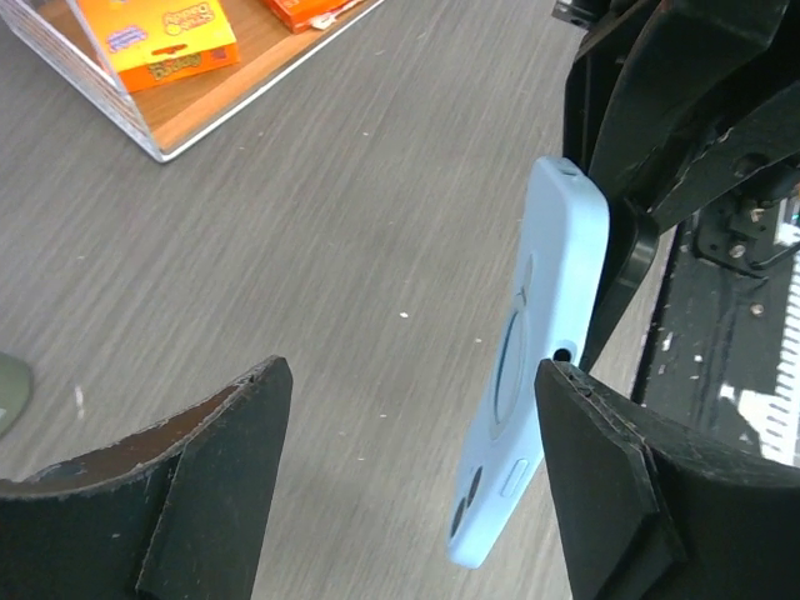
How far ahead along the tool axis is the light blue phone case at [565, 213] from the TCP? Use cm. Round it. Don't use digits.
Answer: Three centimetres.
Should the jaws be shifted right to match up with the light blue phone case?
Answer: Yep.
